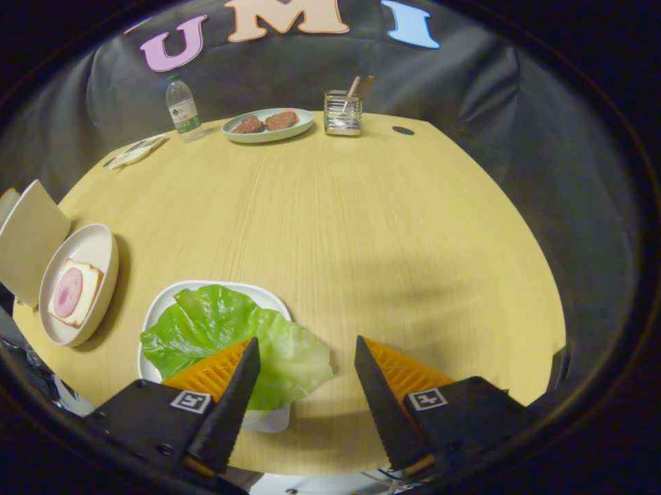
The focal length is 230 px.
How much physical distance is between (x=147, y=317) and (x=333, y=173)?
33.8 centimetres

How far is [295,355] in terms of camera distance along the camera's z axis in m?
0.156

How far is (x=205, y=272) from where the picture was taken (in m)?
0.213

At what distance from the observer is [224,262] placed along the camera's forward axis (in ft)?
0.728

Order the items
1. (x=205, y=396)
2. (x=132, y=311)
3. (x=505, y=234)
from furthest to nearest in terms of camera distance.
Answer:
(x=505, y=234) → (x=132, y=311) → (x=205, y=396)

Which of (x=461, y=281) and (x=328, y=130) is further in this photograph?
(x=328, y=130)

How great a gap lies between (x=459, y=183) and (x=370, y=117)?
392mm

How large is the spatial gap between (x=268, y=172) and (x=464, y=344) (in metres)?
0.378

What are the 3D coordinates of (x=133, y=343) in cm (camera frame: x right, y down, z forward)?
(-20.6, 11.5, 14.7)

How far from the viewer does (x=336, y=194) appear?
0.997 feet

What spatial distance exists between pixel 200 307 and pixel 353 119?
1.602 ft

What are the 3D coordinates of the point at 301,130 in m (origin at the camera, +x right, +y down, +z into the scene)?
(-0.058, -0.292, 0.428)

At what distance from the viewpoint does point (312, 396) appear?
14.3 cm

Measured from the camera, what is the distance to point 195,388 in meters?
0.068

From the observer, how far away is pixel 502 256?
0.249 meters

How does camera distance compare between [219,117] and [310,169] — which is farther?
[219,117]

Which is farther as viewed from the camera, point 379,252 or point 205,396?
point 379,252

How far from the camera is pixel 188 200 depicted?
28.9cm

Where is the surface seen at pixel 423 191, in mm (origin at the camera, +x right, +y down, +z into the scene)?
(147, -102, 326)

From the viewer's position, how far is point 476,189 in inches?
14.01

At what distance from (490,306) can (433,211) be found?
6.61 inches

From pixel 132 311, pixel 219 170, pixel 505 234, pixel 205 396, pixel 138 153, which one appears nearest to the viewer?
pixel 205 396

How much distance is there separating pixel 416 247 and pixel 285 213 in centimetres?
16.5
